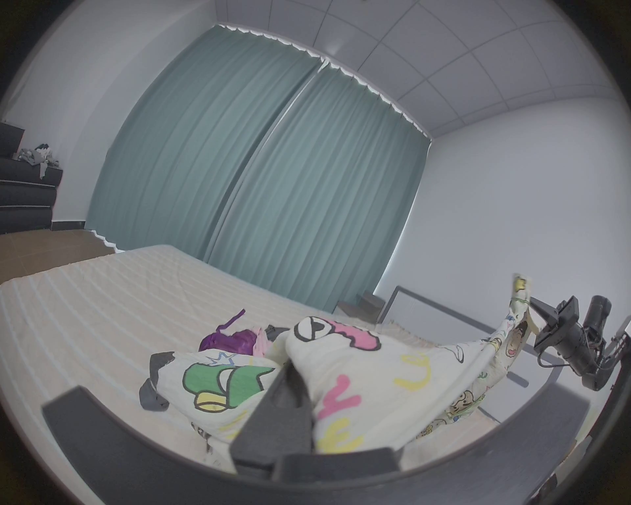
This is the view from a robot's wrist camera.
Depth to point (218, 130), please. (in metres) Answer: ~1.20 m
Distance of point (295, 198) from the lens (metres)? Answer: ~1.49 m
Need the closer of point (222, 217) and point (413, 258) to the camera. Answer: point (222, 217)
